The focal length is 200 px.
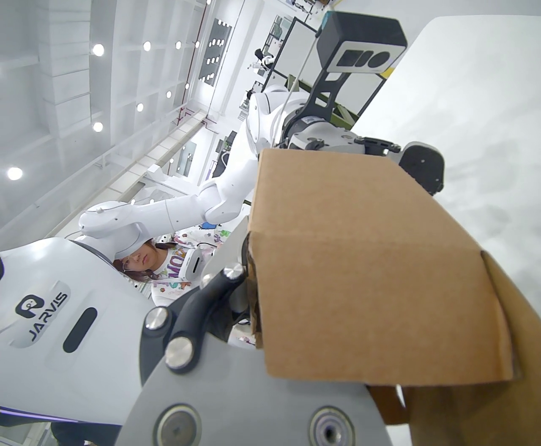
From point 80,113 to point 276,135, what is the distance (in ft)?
17.925

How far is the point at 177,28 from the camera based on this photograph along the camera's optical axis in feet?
15.940

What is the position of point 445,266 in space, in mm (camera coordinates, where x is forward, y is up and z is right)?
(57, -17, 55)

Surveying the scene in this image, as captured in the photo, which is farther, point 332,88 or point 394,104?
point 394,104

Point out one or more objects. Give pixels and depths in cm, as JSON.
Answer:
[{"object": "carton", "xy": [359, 275], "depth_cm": 5.9}]

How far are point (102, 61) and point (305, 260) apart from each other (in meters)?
5.685

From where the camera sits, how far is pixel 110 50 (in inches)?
143.46

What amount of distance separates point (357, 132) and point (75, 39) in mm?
5168

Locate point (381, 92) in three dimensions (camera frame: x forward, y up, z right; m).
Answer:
(0.461, 0.285, 0.277)

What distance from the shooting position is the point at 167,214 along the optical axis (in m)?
0.528

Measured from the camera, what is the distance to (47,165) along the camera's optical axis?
141.00 inches

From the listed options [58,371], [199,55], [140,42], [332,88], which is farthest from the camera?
[199,55]

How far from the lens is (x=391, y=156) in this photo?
0.187 meters

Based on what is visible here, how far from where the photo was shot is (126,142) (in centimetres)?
508.1

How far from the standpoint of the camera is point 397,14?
1.429 meters

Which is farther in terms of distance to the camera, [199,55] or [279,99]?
[199,55]

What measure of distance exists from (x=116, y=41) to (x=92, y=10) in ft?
2.082

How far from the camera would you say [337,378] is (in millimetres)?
50
